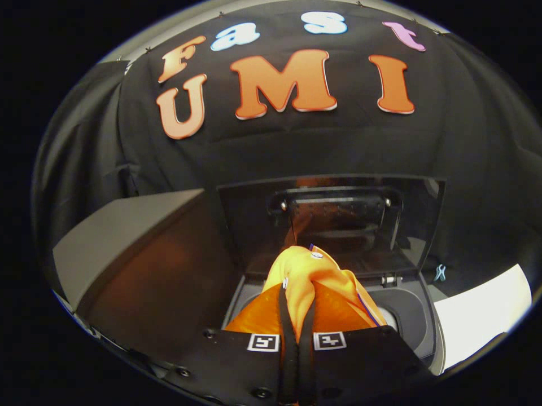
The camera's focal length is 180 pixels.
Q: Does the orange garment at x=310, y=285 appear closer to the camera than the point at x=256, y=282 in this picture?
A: yes
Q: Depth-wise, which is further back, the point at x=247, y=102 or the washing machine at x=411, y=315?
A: the point at x=247, y=102
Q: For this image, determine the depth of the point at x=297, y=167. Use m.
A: 0.656 meters
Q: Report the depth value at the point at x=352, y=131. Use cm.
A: 54.6 centimeters
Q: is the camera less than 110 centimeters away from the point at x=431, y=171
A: yes
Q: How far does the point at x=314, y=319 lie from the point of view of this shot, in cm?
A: 8.4 centimeters
